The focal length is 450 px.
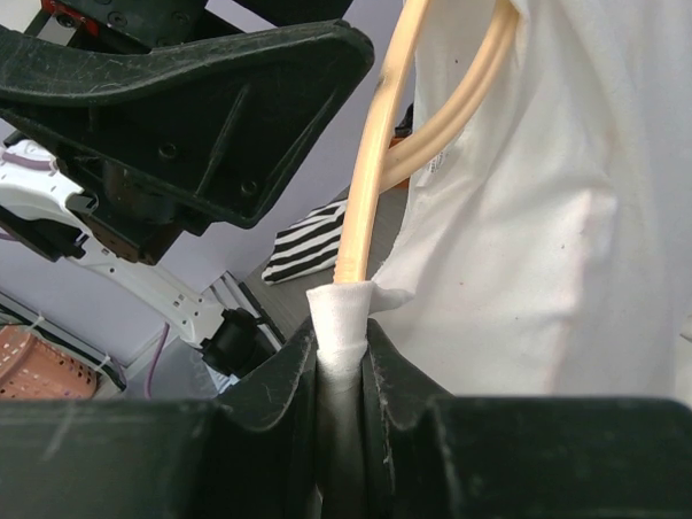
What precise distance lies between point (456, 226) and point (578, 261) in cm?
5.2

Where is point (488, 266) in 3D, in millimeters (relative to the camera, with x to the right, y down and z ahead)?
(54, 3, 169)

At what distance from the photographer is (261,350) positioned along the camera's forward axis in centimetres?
66.5

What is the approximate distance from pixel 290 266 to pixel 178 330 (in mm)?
298

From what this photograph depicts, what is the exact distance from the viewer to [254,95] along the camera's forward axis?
0.127 m

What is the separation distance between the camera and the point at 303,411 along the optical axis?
0.258ft

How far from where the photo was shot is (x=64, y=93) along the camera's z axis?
0.128 metres

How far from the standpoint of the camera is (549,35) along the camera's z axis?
0.502ft

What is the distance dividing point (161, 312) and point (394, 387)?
21.09 inches

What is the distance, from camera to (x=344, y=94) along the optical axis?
0.120 m

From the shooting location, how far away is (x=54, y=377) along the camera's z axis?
2.713 ft

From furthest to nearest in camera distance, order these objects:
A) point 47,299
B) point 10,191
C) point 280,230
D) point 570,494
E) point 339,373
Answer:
point 280,230, point 47,299, point 10,191, point 339,373, point 570,494

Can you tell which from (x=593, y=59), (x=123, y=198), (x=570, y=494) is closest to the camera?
(x=570, y=494)

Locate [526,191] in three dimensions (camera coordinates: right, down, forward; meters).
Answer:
(0.068, -0.026, 0.171)

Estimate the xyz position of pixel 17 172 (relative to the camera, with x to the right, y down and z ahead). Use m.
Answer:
(-0.281, -0.074, 0.384)

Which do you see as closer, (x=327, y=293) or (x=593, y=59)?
(x=327, y=293)

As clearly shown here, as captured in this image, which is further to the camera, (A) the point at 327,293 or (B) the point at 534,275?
(B) the point at 534,275

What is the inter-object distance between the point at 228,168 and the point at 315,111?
0.045m

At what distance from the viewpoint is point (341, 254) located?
0.118 meters

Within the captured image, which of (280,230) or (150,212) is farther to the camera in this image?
(280,230)

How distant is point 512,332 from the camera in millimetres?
171

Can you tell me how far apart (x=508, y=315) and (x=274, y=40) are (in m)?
0.124

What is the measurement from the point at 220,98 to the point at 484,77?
8.2 centimetres
